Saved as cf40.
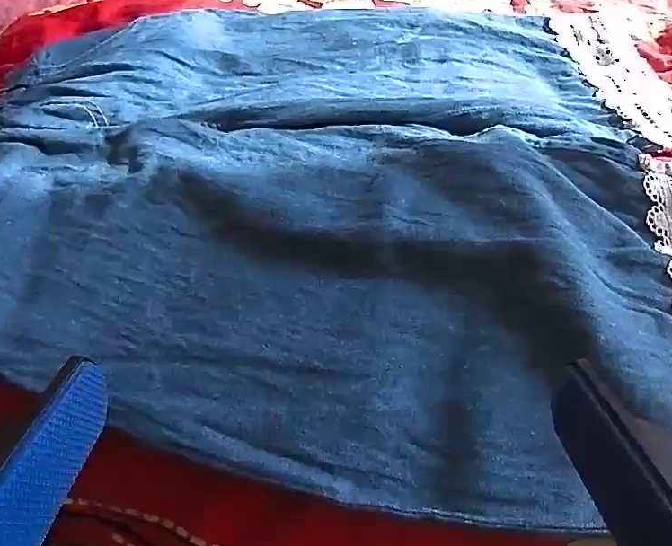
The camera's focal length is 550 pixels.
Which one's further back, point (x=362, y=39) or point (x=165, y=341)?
Point (x=362, y=39), it's more distant.
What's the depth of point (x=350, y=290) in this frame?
Maybe 22.4 centimeters.
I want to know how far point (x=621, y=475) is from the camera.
8.2 centimeters.
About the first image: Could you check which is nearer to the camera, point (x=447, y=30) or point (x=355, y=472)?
Closer: point (x=355, y=472)
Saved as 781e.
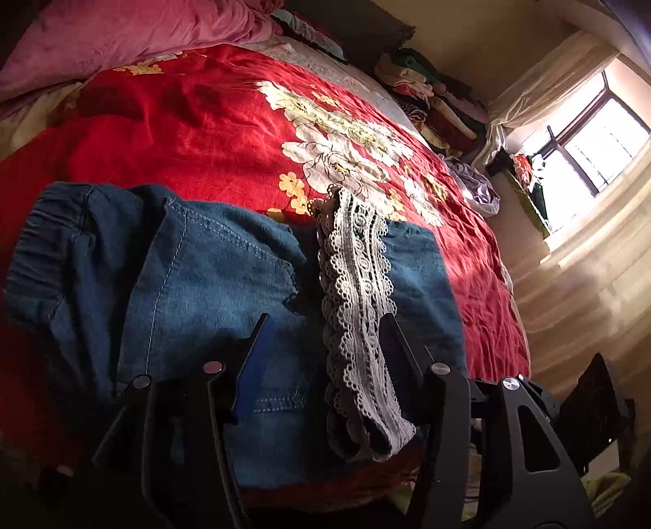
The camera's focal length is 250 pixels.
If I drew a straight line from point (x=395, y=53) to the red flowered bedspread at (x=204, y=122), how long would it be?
Approximately 200.9 centimeters.
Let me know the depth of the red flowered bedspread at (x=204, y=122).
The depth is 20.4 centimeters.
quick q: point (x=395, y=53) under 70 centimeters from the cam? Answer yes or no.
no
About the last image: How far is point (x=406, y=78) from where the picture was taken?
Roughly 132.1 centimeters.
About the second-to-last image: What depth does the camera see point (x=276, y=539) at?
The camera is 18.9 centimeters from point (x=276, y=539).
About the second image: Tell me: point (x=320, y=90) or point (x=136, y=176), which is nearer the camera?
point (x=136, y=176)
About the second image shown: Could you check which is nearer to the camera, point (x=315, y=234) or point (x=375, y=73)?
Closer: point (x=315, y=234)
